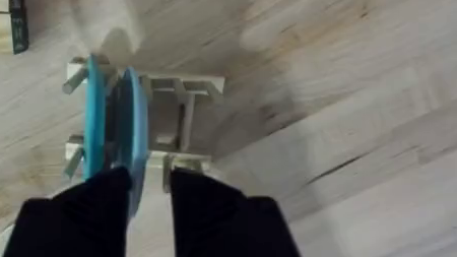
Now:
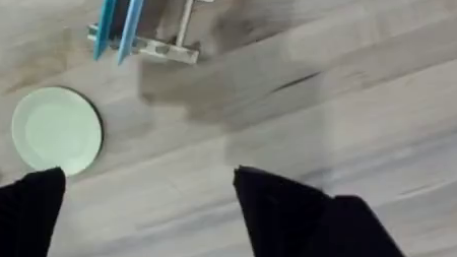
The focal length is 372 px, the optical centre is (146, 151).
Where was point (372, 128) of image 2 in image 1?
[435, 206]
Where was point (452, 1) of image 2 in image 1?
out of view
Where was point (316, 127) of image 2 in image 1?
[366, 215]
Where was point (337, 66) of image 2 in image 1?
[387, 143]
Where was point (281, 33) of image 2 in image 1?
[312, 114]
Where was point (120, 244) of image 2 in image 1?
out of view
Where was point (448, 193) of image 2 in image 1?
out of view
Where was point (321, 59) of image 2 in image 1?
[366, 138]
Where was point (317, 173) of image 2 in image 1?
out of view
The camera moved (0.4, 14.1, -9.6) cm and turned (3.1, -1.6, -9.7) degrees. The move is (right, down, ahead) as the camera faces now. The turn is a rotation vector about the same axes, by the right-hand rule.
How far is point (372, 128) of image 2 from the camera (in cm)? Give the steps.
Same point in image 1: (435, 206)
Lens distortion: small
Without the rotation = (435, 206) rotated by (-3.1, 1.6, 9.7) degrees = (440, 279)
Parallax in y = 279 - 128 = 151 px
Pixels from centre = 279 - 151 = 128 px
Depth = (focal length * move down - pixels from centre * move ahead) / parallax = (372 * 14.1 - 128 * (-9.6)) / 151 = (5245.2 - (-1228.8)) / 151 = 6474 / 151 = 42.9 cm
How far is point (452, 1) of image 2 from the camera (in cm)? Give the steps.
Same point in image 1: out of view, so can't triangulate
Depth ~ 38.5 cm
